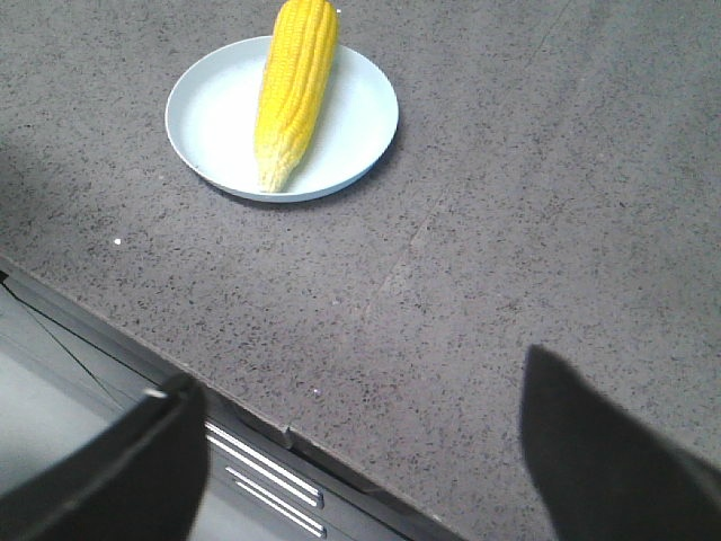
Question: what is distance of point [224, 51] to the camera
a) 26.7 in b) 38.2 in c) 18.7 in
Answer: c) 18.7 in

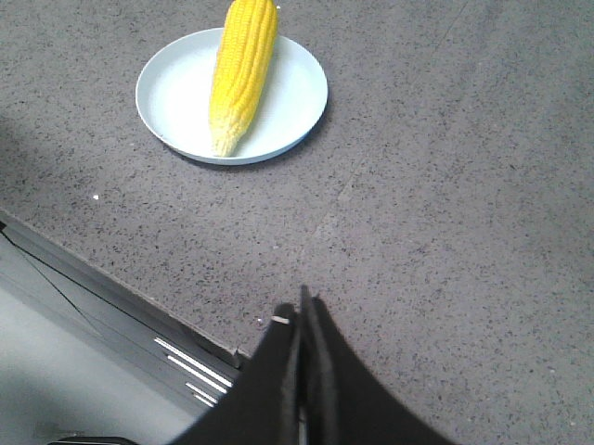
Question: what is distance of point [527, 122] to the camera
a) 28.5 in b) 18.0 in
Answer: b) 18.0 in

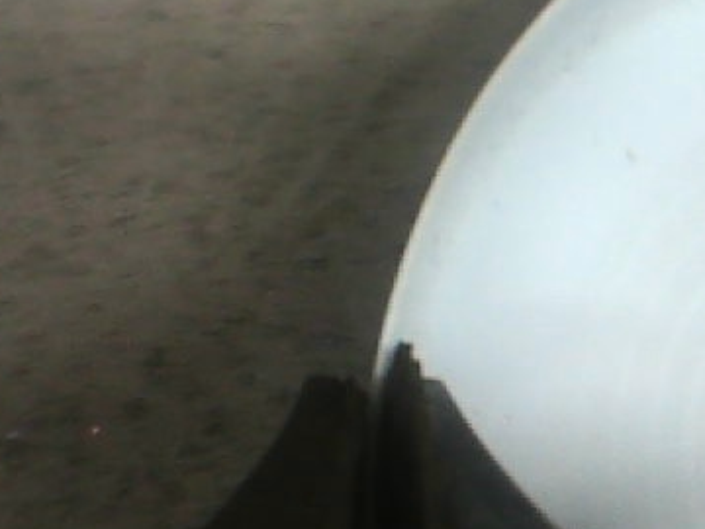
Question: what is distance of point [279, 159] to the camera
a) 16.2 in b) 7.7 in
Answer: b) 7.7 in

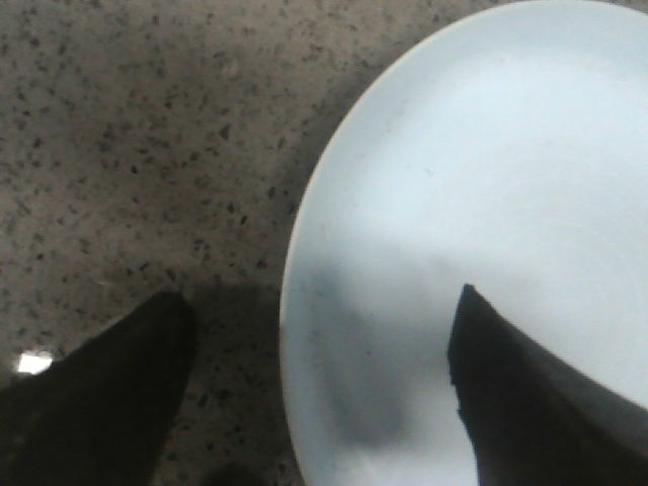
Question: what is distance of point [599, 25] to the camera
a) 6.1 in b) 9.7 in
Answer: a) 6.1 in

